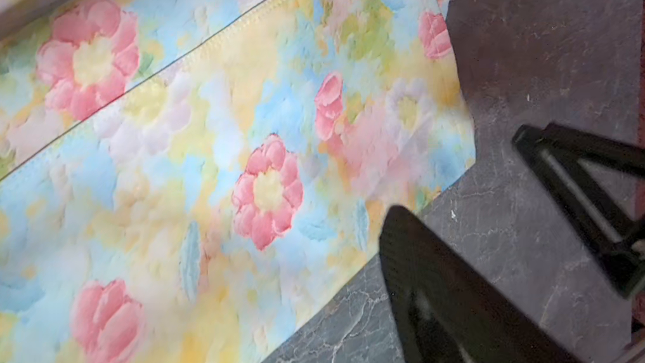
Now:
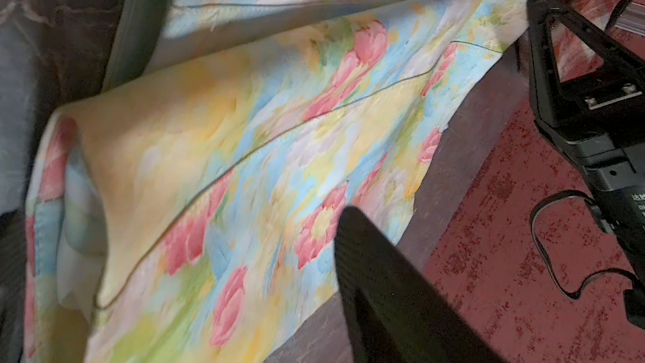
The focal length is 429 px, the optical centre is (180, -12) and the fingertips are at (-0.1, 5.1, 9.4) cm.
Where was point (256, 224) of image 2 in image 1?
[89, 237]
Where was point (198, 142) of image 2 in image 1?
out of view
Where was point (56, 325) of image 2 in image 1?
out of view
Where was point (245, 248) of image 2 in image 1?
[80, 266]
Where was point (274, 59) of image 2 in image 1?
out of view
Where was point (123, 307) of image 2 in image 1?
out of view
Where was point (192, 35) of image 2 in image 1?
out of view
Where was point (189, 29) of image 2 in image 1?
out of view
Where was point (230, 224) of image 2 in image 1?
[16, 255]
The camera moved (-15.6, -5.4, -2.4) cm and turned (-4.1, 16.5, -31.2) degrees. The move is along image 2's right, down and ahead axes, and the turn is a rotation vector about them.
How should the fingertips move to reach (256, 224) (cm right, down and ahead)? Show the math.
Match in image 1: (89, 237)
Lens distortion: small
Without the rotation = (89, 237) rotated by (4.1, -16.5, 31.2) degrees = (-170, 107)
Parallax in x = -170 - 256 = -426 px
Pixels from centre = -170 - 180 = -350 px
Depth = (focal length * move right - pixels from centre * move ahead) / parallax = (429 * (-15.6) - (-350) * (-2.4)) / (-426) = (-6692.4 - 840) / (-426) = -7532.4 / (-426) = 17.7 cm
Right of the camera: about 3.1 cm
Down from the camera: about 9.1 cm
Offset = (right, down, depth) - fingertips = (3.1, 9.1, 17.7) - (-0.1, 5.1, 9.4) = (3.2, 4.0, 8.3) cm
Between the fingers? no
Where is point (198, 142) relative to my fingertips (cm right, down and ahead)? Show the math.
Match in image 1: out of view, so can't triangulate
Depth by eye: about 11.4 cm
Right of the camera: about 0.5 cm
Down from the camera: about 3.8 cm
Offset = (right, down, depth) - fingertips = (0.5, 3.8, 11.4) - (-0.1, 5.1, 9.4) = (0.6, -1.3, 2.0) cm
Between the fingers? no
